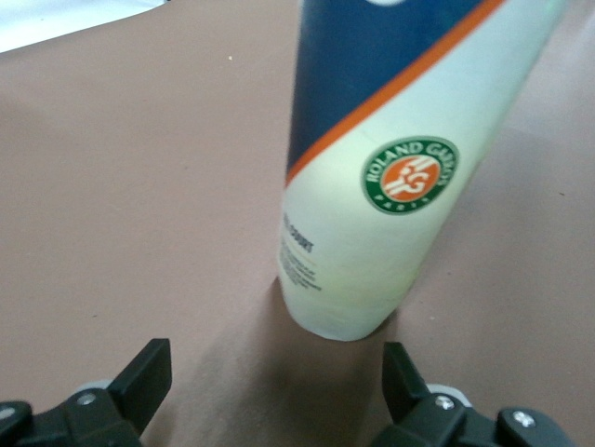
(1) Estimate the distance from the camera to the point at (564, 209). In m, please.
Solution: I'd estimate 0.302 m.
(2) Can you tell me whether the point at (198, 250) or the point at (75, 395) is closer to the camera?
Solution: It looks like the point at (75, 395) is nearer.
(3) Does the point at (86, 95) or the point at (495, 389) sit farther from the camera?
Solution: The point at (86, 95) is the more distant one.
(4) Roughly how far is the point at (86, 95) from the point at (198, 250) in the actual scene? In m, please.
Solution: 0.234 m
(5) Could you estimate how far the point at (320, 337) is from the camera? In m, please.
Solution: Depth: 0.202 m.
(6) For the log: distance between the point at (75, 395) and the point at (320, 337)? In m, please.
Solution: My estimate is 0.125 m.
